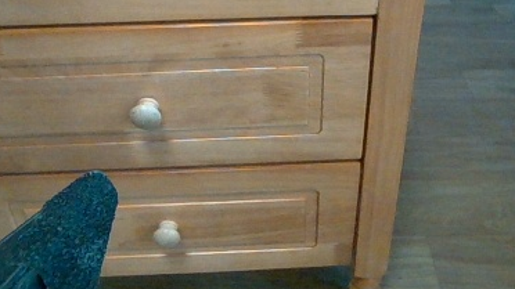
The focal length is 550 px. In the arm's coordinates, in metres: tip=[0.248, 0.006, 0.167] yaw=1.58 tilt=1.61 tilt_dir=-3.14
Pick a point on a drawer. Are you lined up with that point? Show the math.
Drawer: at (39, 97)
Going straight down, the gripper lands: below the picture
Gap right in the picture ≈ -0.207 m
Gap up in the picture ≈ 0.308 m
Picture right, in the arm's axes = (cos(yaw), sin(yaw)) = (cos(1.58), sin(1.58)) = (-0.009, 1.000)
Picture up, in the arm's axes = (-sin(yaw), cos(yaw)) = (-1.000, -0.009)
Move = gap right × picture right + gap up × picture up = -0.207 × (-0.009, 1.000) + 0.308 × (-1.000, -0.009) = (-0.306, -0.210) m
Goal = tip + move = (0.248, 0.006) + (-0.306, -0.210) = (-0.058, -0.204) m
Distance to move = √((-0.306)² + (-0.210)²) = 0.371 m
Lined up (within 0.02 m)? 0.371 ≥ 0.02, so no
